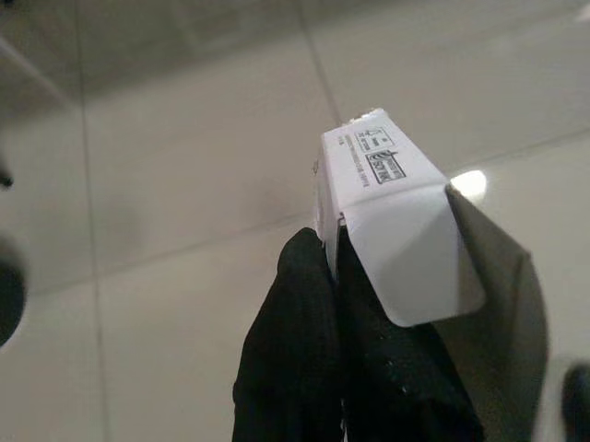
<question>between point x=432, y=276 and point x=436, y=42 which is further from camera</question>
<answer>Point x=436, y=42 is deeper.</answer>
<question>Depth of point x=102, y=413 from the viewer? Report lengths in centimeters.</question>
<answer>I'd estimate 66.5 centimeters.</answer>
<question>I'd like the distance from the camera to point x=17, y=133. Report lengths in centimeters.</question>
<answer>Depth: 91.6 centimeters.</answer>
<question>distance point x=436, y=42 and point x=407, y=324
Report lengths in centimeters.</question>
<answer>I'd say 94.4 centimeters.</answer>
